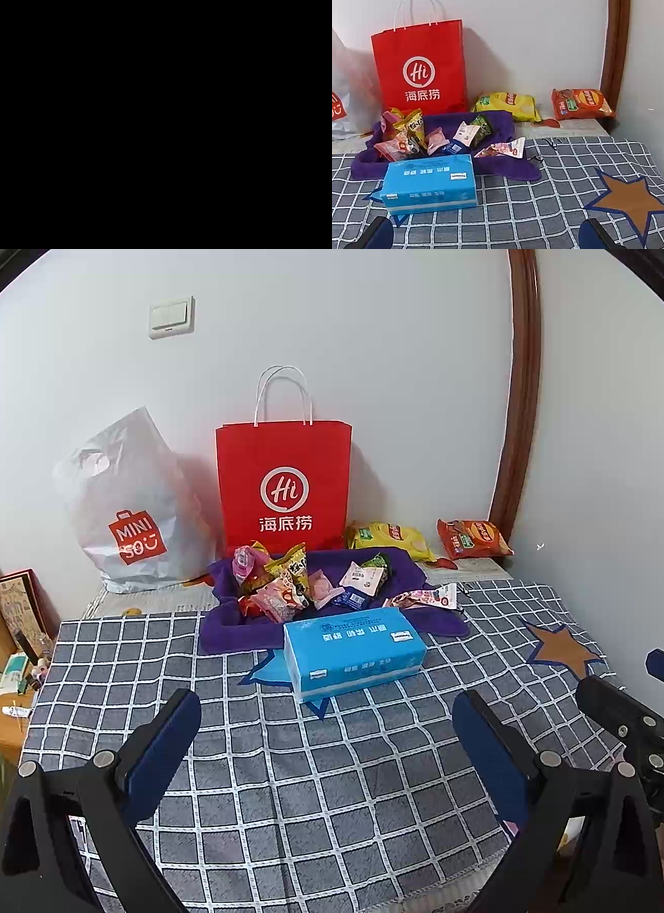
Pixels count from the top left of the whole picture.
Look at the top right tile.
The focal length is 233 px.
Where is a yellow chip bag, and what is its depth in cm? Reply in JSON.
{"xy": [508, 104], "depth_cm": 63.3}
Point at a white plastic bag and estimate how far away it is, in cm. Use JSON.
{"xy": [332, 91], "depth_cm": 49.5}
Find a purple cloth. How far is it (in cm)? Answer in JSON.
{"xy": [369, 168], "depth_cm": 43.2}
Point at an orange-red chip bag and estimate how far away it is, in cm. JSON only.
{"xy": [581, 104], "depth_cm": 64.2}
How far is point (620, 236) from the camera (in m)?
0.308
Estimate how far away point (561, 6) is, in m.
0.558
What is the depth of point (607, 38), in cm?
60.9
